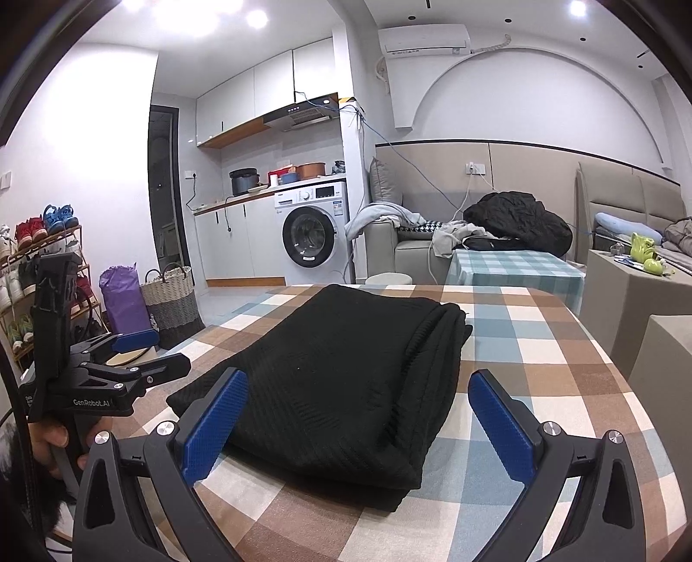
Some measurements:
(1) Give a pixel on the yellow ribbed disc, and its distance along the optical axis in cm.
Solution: No yellow ribbed disc in view, so I can't say.
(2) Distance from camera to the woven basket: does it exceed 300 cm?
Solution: No.
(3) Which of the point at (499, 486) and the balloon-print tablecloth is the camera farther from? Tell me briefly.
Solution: I can't find the balloon-print tablecloth in this picture.
